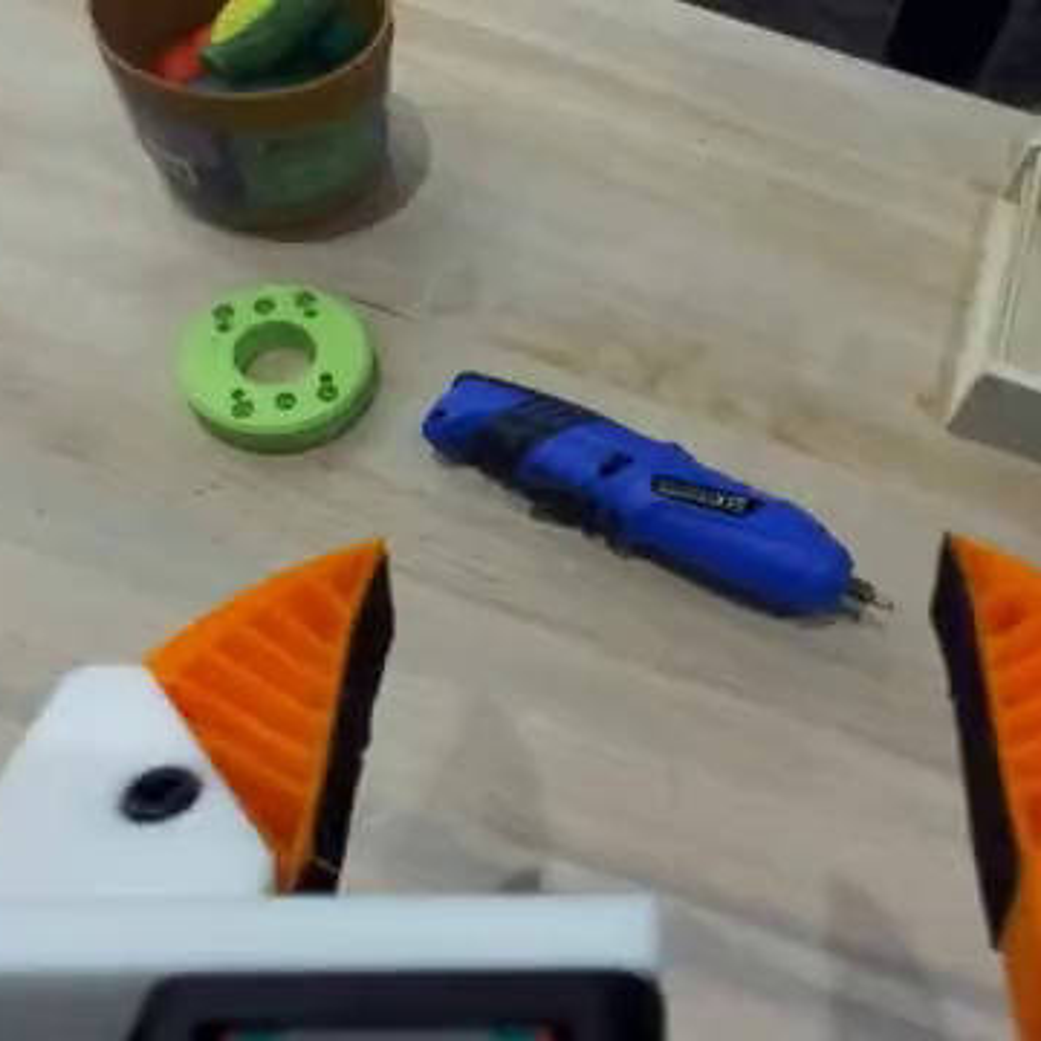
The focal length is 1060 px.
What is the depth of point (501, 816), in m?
0.43
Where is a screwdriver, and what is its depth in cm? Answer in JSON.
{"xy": [643, 507], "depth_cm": 46.4}
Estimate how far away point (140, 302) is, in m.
0.53
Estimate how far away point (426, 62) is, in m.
0.64
